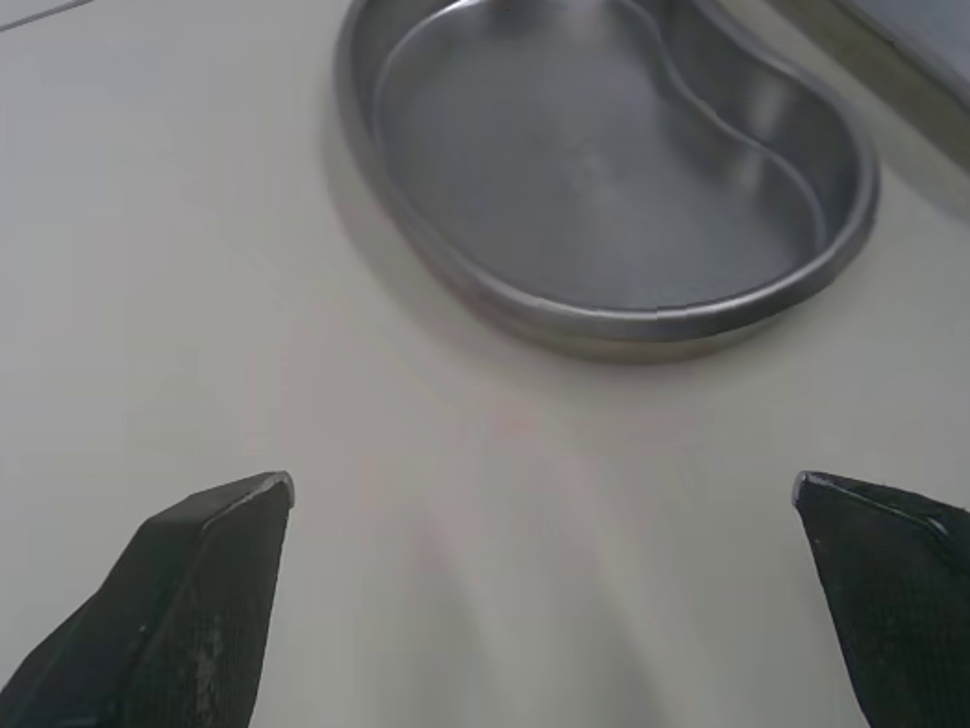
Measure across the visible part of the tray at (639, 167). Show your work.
True size: about 12.4 cm
Edge pixels: (365, 167), (876, 167)
Apparent size = 876 - 365 = 511 px
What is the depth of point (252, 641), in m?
0.084
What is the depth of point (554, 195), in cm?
20.3
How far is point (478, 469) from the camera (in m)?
0.165
